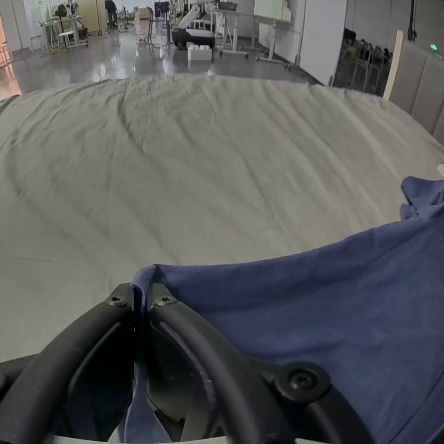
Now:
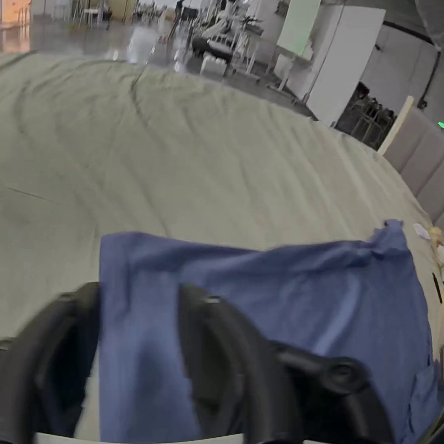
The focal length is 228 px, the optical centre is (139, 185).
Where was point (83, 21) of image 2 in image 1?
[61, 44]
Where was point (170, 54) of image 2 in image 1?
[155, 53]
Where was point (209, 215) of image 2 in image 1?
[224, 236]
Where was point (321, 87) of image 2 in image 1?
[310, 45]
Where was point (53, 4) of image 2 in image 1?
[28, 37]
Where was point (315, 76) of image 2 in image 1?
[300, 35]
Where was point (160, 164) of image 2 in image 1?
[162, 191]
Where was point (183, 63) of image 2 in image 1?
[170, 59]
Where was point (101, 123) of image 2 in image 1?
[94, 160]
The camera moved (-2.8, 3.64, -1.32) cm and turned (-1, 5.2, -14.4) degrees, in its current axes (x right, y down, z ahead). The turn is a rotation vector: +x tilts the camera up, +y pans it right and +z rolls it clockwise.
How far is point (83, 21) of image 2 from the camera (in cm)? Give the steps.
Match in image 1: (61, 44)
Lens distortion: too large to triangulate
Estimated depth ≈ 427.4 cm
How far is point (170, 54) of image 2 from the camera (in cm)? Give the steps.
Match in image 1: (155, 53)
Lens distortion: too large to triangulate
Estimated depth ≈ 344.2 cm
